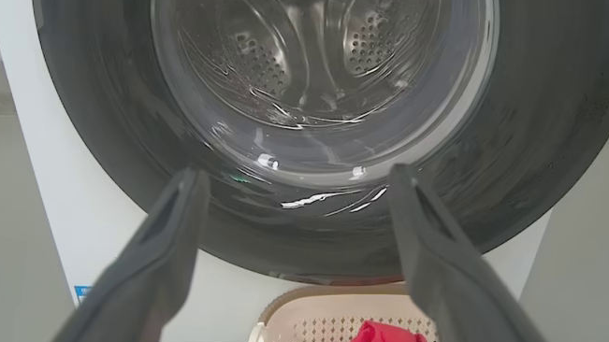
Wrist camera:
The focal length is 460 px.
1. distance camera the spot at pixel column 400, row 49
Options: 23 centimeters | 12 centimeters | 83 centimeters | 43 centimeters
43 centimeters
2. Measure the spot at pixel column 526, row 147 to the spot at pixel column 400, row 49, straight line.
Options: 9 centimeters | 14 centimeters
14 centimeters
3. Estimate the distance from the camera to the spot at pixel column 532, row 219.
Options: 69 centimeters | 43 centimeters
43 centimeters
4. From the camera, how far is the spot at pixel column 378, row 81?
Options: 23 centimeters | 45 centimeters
45 centimeters
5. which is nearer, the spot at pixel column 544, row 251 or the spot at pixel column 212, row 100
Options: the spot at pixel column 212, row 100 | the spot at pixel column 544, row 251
the spot at pixel column 212, row 100
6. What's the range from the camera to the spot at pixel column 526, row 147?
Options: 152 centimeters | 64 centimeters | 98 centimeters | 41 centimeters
41 centimeters
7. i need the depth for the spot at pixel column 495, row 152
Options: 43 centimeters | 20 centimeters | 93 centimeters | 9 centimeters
43 centimeters
